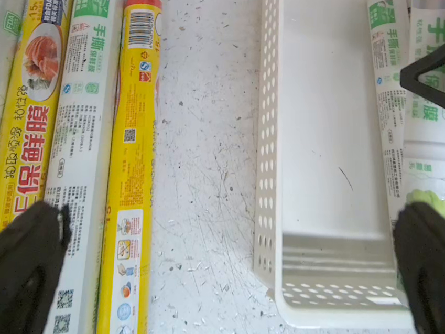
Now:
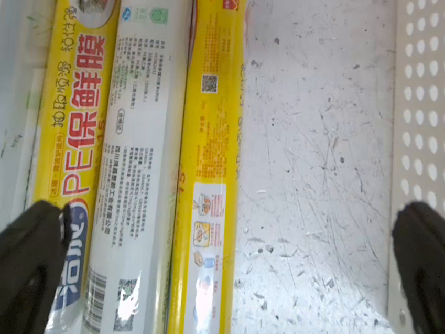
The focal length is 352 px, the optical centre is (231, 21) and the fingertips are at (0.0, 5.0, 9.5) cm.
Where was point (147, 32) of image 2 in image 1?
[83, 100]
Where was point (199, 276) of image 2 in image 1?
[122, 282]
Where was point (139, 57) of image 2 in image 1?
[76, 119]
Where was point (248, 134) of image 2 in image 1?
[160, 176]
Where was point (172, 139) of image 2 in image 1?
[101, 179]
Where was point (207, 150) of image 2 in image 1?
[128, 184]
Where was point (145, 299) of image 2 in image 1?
[79, 306]
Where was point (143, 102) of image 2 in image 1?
[80, 152]
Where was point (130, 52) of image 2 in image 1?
[70, 116]
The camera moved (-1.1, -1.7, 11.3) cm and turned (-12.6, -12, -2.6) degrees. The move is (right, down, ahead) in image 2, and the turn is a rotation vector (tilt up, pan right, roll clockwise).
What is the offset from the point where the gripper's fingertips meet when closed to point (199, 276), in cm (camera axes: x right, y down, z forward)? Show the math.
In image 1: (122, 282)
Lens distortion: small
Without the rotation = (122, 282) rotated by (12.6, 12, 2.6) degrees = (199, 167)
Parallax in y = 167 - 276 = -109 px
Pixels from centre = 167 - 21 = 146 px
Depth = (focal length * move down - pixels from centre * move ahead) / parallax = (352 * (-1.7) - 146 * 11.3) / (-109) = (-598.4 - 1649.8) / (-109) = -2248.2 / (-109) = 20.6 cm
Right of the camera: about -1.9 cm
Down from the camera: about 14.0 cm
Offset = (right, down, depth) - fingertips = (-1.9, 14.0, 20.6) - (0.0, 5.0, 9.5) = (-1.9, 9.0, 11.1) cm
Between the fingers? no
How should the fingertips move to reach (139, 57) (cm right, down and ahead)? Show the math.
In image 1: (76, 119)
Lens distortion: small, but non-square pixels can throw off triangulation
Estimated depth: about 21.3 cm
Right of the camera = (x - centre x) * depth / focal length = (139 - 231) * 21.3 / 352 = -5.6 cm
Down from the camera = (y - centre y) * depth / focal length = (57 - 21) * 21.3 / 352 = 2.2 cm
Offset = (right, down, depth) - fingertips = (-5.6, 2.2, 21.3) - (0.0, 5.0, 9.5) = (-5.6, -2.8, 11.8) cm
Between the fingers? no
